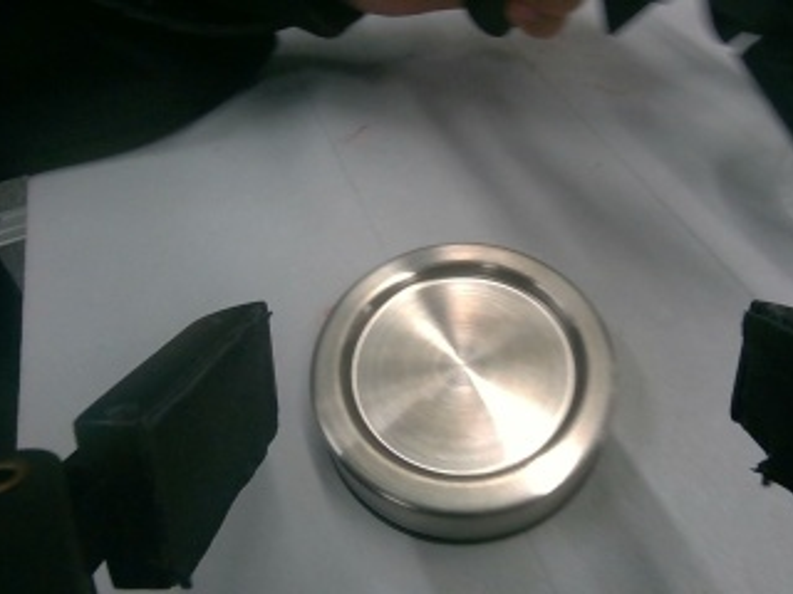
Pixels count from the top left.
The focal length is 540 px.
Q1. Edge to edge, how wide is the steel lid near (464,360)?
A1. around 6.7 centimeters

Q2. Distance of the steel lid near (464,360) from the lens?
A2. around 12.8 centimeters

